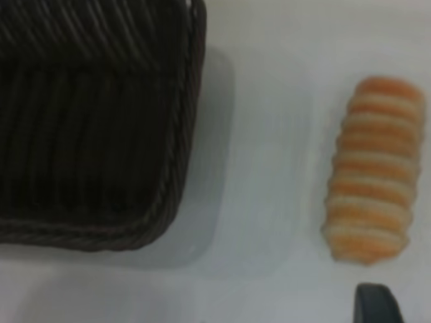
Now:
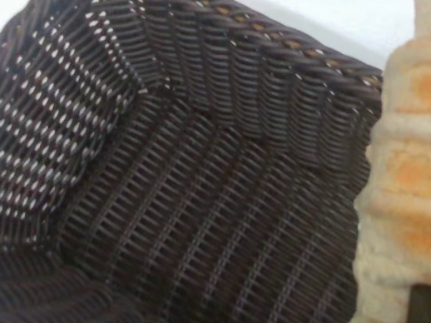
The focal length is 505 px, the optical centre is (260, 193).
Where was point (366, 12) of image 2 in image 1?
out of view
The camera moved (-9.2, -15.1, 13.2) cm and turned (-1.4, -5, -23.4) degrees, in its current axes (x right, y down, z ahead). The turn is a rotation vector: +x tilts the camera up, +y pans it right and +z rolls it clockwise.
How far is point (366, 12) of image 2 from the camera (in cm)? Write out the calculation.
Same point in image 1: out of view, so can't triangulate
Depth by eye ≈ 36.6 cm
